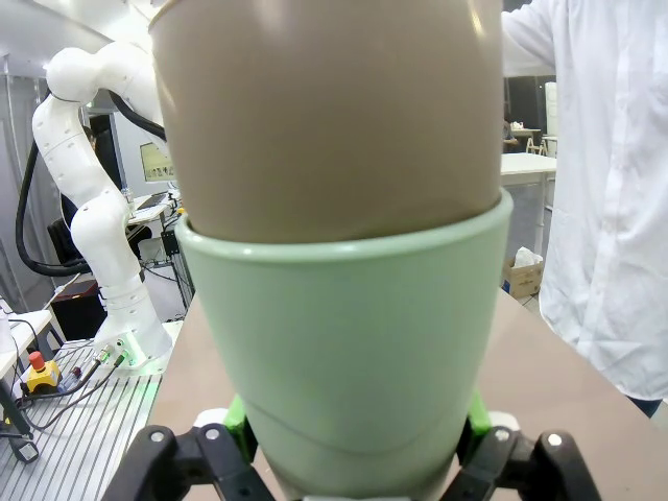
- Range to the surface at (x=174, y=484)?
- 8.3cm
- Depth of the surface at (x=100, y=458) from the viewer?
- 52.0cm
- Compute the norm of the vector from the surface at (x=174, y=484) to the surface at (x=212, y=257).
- 7.0cm
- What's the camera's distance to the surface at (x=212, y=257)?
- 6.0cm
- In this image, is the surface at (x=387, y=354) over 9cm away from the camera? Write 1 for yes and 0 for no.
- 0
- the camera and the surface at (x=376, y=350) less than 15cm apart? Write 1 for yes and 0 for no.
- 1
